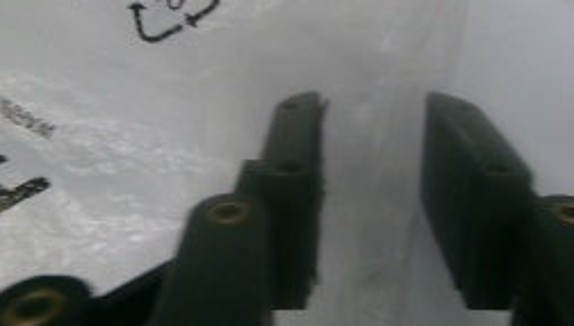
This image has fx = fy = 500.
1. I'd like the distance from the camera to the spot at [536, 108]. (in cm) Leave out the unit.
14.2
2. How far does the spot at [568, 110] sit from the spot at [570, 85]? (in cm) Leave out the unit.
0.9
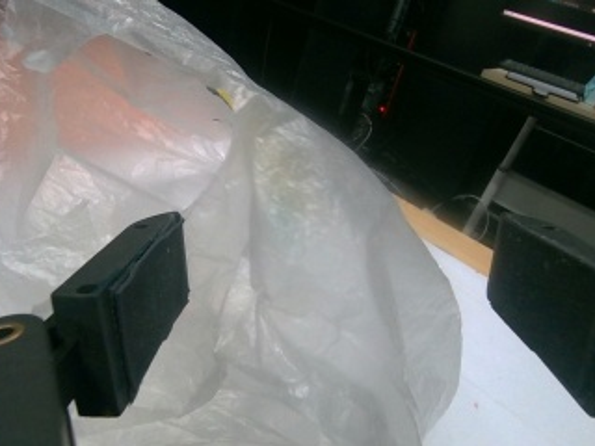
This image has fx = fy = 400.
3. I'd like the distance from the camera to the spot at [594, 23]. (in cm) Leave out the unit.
124.9
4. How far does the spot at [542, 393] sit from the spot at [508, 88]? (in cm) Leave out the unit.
93.2
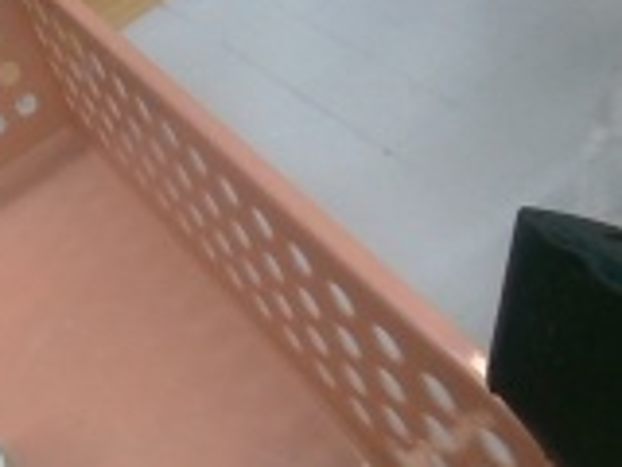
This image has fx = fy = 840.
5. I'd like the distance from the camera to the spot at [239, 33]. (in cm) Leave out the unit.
36.9
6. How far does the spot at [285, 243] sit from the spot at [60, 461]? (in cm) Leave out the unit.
10.9
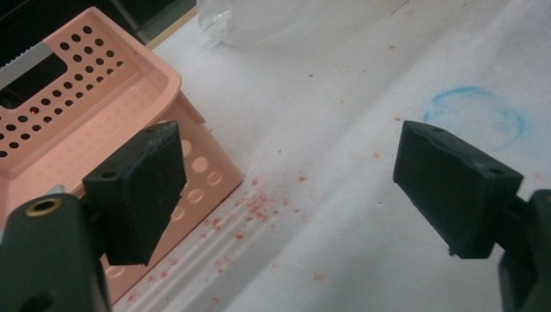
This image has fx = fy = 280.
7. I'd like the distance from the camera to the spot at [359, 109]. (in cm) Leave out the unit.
18.7
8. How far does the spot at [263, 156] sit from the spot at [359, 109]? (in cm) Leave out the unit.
7.2
